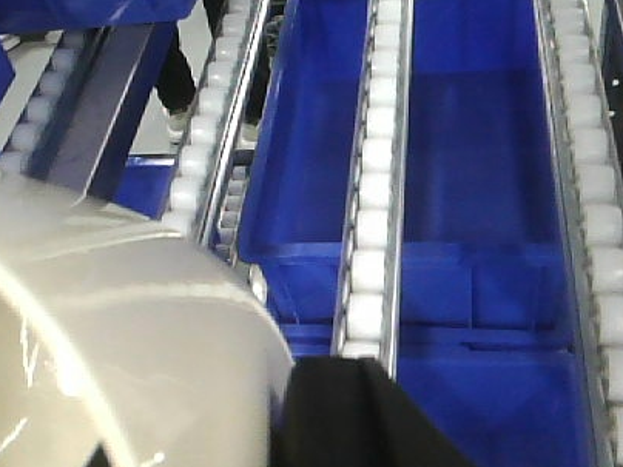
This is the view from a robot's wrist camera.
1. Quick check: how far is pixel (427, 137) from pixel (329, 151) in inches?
Around 5.3 inches
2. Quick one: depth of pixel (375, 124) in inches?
Around 23.5 inches
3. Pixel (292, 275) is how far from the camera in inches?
Around 34.3 inches
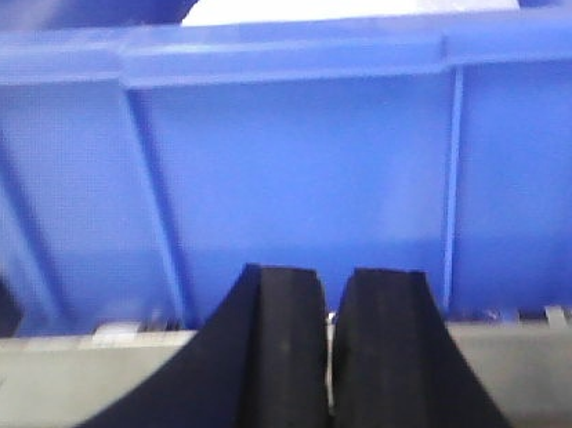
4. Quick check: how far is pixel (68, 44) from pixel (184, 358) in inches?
Around 7.6 inches
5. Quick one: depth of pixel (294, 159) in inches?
Around 11.7 inches
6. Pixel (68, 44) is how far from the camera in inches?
Around 10.0 inches
